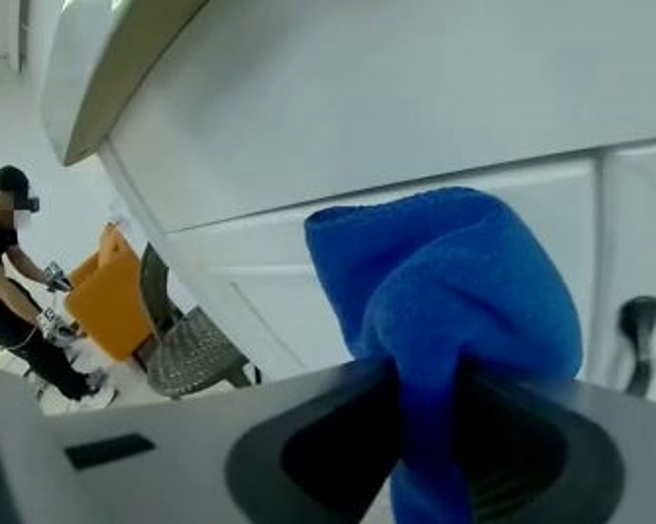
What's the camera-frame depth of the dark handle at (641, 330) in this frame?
Roughly 0.075 metres.
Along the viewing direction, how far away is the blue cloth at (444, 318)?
Roughly 0.090 metres.
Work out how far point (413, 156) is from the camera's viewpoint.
Roughly 0.092 metres.
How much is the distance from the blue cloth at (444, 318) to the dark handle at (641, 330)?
Roughly 0.085 metres.
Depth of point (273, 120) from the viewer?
Roughly 0.114 metres.
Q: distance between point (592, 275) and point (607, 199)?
Roughly 0.036 metres.
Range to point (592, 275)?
Roughly 0.084 metres.
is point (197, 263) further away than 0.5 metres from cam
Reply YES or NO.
NO.
